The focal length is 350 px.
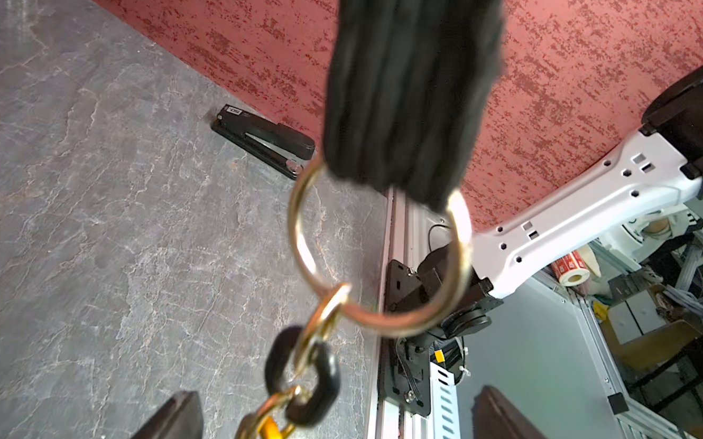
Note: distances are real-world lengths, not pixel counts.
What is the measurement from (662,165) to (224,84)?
2.081 feet

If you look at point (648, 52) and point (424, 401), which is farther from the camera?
point (648, 52)

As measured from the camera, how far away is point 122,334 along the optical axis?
0.30 m

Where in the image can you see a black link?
(304,376)

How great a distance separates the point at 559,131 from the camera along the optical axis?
625 millimetres

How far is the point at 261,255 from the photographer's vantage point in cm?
43.5

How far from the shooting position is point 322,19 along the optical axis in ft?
1.83

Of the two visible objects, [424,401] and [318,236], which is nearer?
[424,401]

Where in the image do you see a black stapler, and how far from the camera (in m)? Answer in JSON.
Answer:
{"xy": [261, 134], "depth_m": 0.515}

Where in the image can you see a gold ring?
[380, 245]

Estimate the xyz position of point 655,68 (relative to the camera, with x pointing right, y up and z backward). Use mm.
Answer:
(456, 214, -549)

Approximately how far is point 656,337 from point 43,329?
318.2 cm

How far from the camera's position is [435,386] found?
1.544 ft

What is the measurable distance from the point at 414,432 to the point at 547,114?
50.8 centimetres

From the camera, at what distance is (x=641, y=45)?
20.94 inches

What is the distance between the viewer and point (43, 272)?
0.971 feet

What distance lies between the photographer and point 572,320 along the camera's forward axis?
79.2cm

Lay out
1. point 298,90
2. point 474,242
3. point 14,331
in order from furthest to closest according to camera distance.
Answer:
point 298,90
point 474,242
point 14,331

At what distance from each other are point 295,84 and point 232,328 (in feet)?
1.40

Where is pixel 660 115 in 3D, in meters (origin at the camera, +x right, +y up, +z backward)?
(0.271, 0.087, -0.323)
